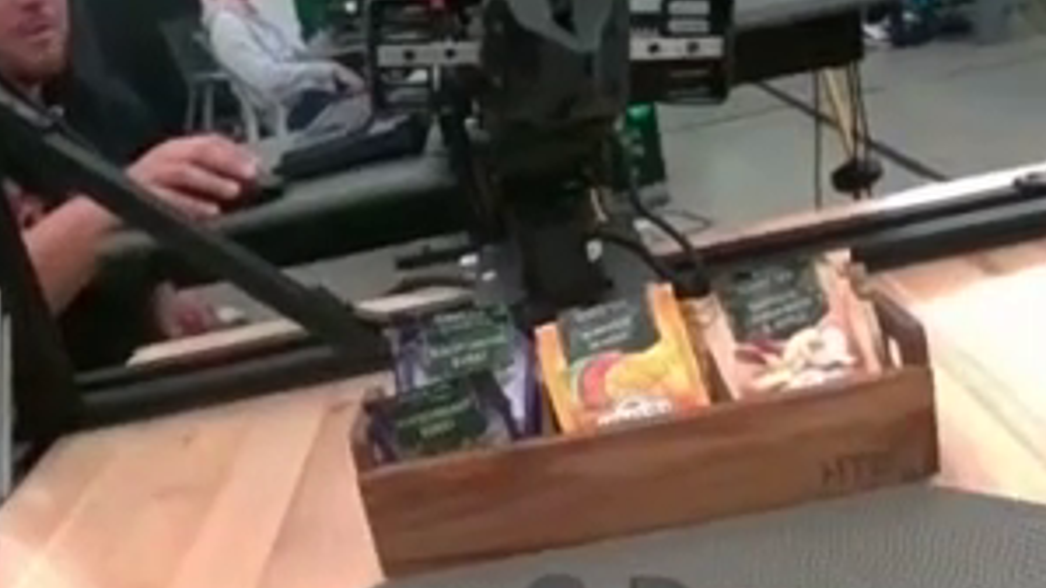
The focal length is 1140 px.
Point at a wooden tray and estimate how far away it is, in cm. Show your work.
Pixel: (781, 453)
Edges: (360, 495), (933, 380)
Apparent span = sqrt((933 - 360)^2 + (495 - 380)^2) = 584 px
Physical span ≈ 24.2 cm
Distance from the camera = focal length * physical span / apparent span = 1140 * 24.2 / 584 = 47.2 cm
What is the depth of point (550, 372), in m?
0.511
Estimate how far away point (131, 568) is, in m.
0.565
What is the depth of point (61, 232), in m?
0.822
